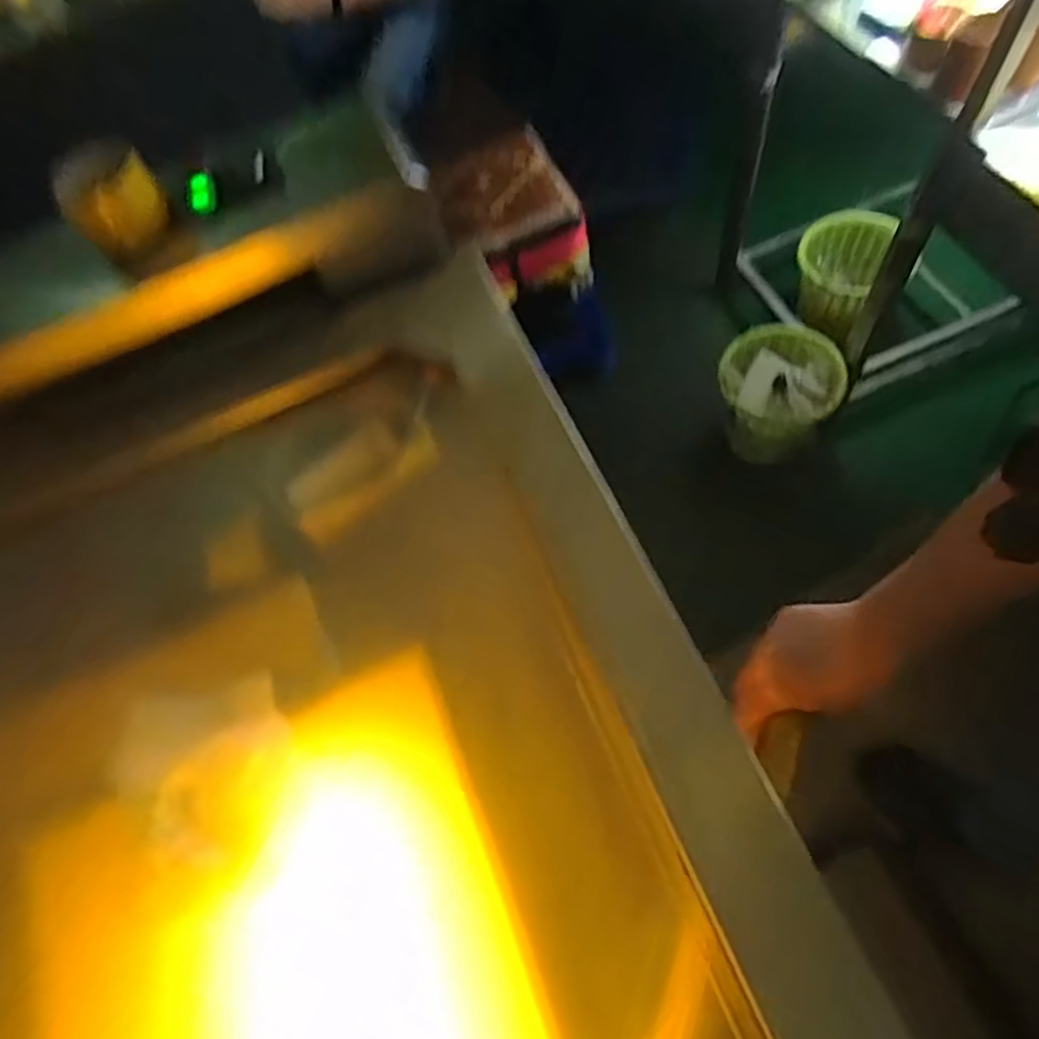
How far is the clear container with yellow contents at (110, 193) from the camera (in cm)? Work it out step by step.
Opposite edges: (75, 149), (146, 250)
Physical size ≈ 11.6 cm
Size in pixels = √((146 − 75)² + (250 − 149)²) = 123 px
Focal length ≈ 650 px
Distance from the camera = focal length × physical size ÷ size in pixels = 650 × 11.6 ÷ 123 = 61.3 cm
